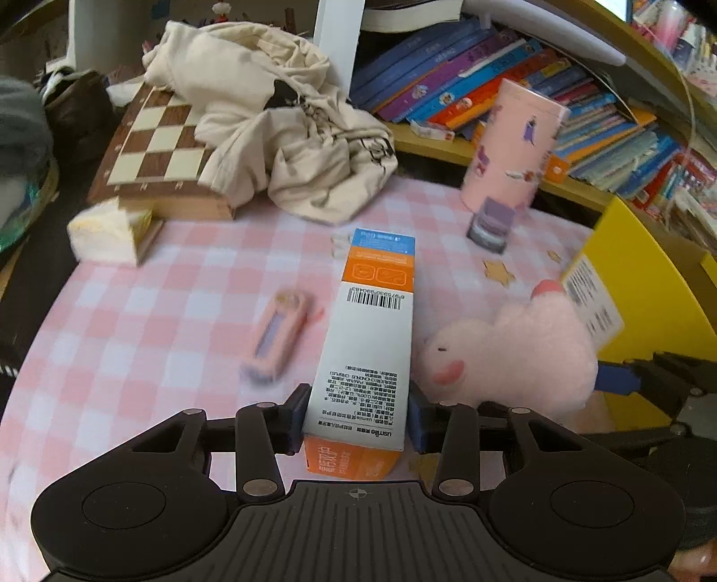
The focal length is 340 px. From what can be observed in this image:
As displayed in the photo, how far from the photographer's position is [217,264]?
0.811 ft

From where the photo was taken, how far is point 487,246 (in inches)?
12.38

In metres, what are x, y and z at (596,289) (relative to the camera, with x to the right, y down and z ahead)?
(0.218, -0.018, 0.252)

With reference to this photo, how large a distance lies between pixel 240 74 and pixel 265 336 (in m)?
0.211

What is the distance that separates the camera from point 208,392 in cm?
18.1

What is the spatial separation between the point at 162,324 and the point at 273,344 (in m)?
0.086

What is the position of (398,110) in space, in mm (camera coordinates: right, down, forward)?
(53, -274, 399)

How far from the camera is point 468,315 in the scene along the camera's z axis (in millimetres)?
257

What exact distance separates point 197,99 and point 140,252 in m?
0.137

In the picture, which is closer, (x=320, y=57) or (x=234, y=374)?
(x=234, y=374)

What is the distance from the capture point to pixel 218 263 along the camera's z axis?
0.811 feet

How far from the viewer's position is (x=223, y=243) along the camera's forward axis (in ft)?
0.861

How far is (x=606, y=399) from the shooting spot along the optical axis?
0.222 m

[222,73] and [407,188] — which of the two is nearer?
[222,73]

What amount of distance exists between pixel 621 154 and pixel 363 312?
0.597m

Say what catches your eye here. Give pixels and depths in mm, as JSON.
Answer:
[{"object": "small pink gadget", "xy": [278, 336], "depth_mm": 198}, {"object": "pink checked tablecloth", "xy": [135, 323], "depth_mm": 198}, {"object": "pink sticker-covered tube", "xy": [516, 148], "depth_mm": 290}, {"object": "tissue pack", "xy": [108, 233], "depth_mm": 207}, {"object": "purple toy car", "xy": [491, 224], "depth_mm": 299}, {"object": "chessboard", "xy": [153, 148], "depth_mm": 237}]

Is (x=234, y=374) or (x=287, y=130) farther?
(x=287, y=130)

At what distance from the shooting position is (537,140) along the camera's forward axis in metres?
0.275
